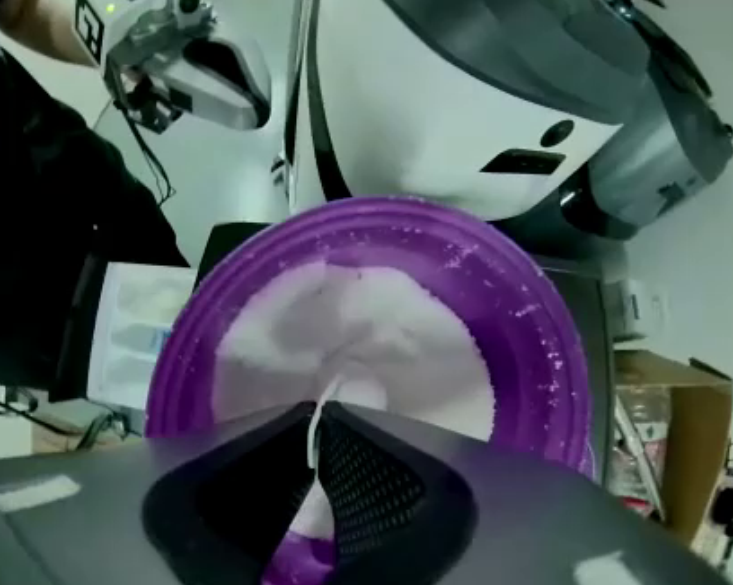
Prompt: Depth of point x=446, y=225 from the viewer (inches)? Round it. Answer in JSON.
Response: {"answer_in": 4}

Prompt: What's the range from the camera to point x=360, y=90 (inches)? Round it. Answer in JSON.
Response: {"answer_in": 12}

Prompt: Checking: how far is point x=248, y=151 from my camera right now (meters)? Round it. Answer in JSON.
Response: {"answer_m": 1.16}

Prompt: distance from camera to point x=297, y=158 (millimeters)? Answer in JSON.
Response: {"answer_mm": 608}

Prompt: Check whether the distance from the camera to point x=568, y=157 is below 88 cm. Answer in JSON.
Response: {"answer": true}

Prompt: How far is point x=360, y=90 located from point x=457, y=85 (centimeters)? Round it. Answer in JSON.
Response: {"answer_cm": 13}

